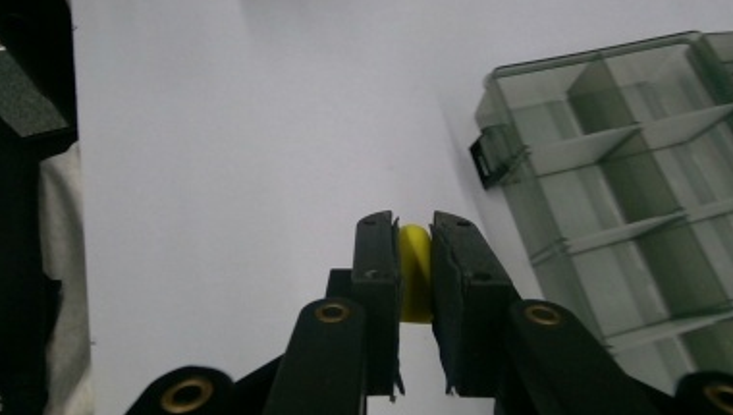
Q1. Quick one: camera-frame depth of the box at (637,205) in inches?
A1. 9 inches

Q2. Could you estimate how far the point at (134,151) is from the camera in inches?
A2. 10 inches

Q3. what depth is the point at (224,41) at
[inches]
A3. 11 inches

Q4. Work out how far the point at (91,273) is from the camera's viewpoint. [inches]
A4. 9 inches

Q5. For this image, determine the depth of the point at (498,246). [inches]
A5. 9 inches

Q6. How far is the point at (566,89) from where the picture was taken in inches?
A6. 10 inches

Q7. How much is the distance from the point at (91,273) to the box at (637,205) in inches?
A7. 12 inches

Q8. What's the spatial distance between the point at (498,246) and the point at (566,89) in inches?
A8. 4 inches

